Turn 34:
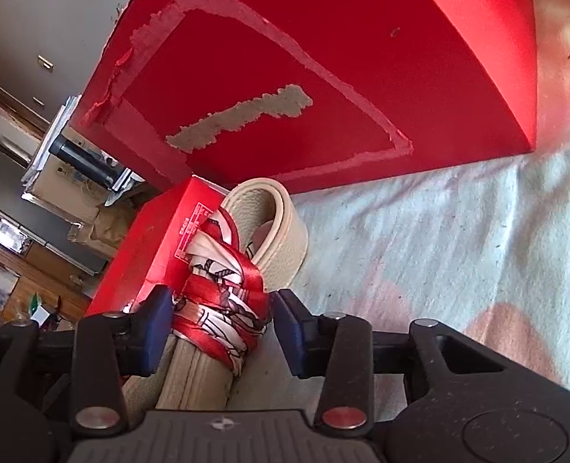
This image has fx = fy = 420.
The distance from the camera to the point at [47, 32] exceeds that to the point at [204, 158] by 1059mm.
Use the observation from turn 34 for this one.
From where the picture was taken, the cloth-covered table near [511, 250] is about 116mm away.
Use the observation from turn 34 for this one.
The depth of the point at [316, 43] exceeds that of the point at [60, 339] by 41mm.
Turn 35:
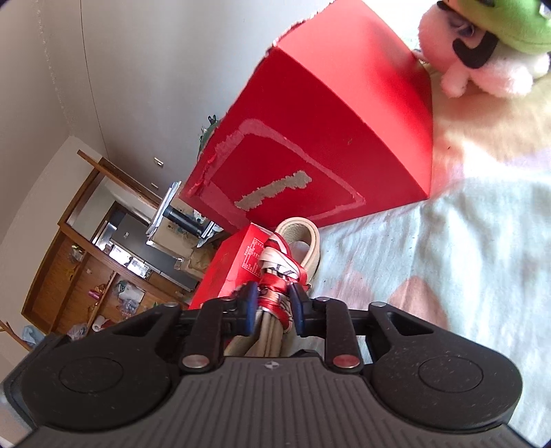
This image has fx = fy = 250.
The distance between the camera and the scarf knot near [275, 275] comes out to 138mm.
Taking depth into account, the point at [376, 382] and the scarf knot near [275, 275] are 94mm apart.
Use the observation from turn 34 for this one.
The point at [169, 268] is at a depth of 216mm.
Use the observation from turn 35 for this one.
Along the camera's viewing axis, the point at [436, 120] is 174mm out.
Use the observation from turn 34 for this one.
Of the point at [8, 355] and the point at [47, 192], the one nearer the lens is the point at [8, 355].
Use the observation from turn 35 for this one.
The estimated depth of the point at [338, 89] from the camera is 118mm.
